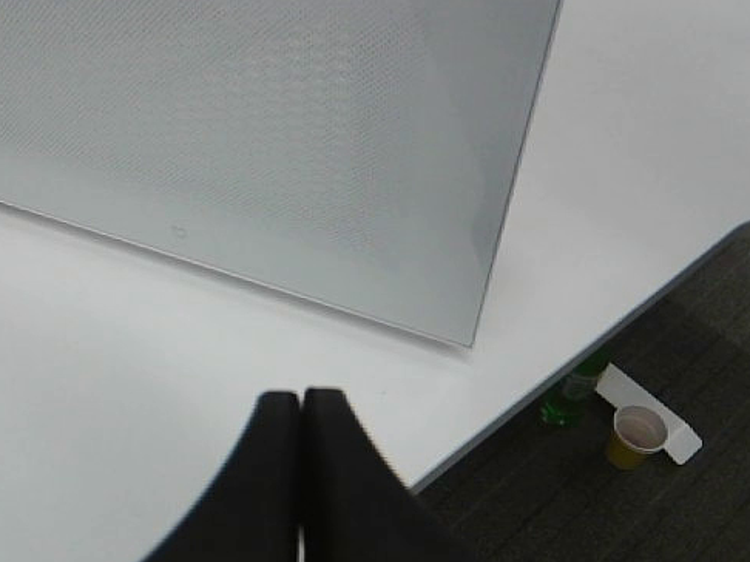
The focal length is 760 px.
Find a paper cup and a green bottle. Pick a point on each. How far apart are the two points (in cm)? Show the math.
Paper cup: pixel (638, 434), depth ≈ 115.7 cm
Green bottle: pixel (564, 403), depth ≈ 118.8 cm
Gap in the image plane ≈ 10.7 cm
Depth gap = 118.8 − 115.7 = 3.1 cm
Distance = √(gap in the image plane² + depth gap²) = √(10.7² + 3.1²) = 11.1 cm
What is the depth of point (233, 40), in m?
0.307
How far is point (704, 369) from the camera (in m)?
1.279
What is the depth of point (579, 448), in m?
1.187
